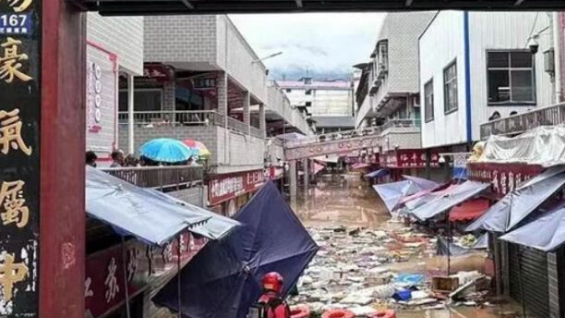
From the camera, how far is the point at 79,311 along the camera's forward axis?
6.87 meters

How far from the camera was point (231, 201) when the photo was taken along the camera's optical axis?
25.4 meters

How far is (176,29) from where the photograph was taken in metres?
21.9

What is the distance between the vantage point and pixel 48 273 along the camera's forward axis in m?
6.46

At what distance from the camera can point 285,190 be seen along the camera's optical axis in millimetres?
53727

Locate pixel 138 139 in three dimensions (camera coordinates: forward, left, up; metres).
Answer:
(22.12, 4.83, 0.68)

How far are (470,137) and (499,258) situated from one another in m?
9.00

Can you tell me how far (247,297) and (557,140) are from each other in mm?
5939

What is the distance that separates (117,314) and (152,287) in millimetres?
1322

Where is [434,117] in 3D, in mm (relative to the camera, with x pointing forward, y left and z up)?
(31188, -7906, 2136)

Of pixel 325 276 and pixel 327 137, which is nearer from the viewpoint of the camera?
pixel 325 276

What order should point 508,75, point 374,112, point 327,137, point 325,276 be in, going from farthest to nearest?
point 374,112, point 327,137, point 508,75, point 325,276

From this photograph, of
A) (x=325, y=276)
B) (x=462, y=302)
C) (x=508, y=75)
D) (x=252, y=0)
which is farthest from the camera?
(x=508, y=75)

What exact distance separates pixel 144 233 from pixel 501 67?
1841 cm

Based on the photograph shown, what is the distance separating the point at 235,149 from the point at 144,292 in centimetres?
1427

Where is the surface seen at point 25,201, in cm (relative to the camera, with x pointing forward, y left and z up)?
(648, 247, -41)

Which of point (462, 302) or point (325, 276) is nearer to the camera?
point (462, 302)

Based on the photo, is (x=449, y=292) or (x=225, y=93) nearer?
(x=449, y=292)

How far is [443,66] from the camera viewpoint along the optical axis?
27.9 m

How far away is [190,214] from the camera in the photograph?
366 inches

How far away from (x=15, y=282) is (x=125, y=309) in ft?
16.0

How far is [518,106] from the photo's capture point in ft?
74.2

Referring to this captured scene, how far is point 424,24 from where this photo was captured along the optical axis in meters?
38.4
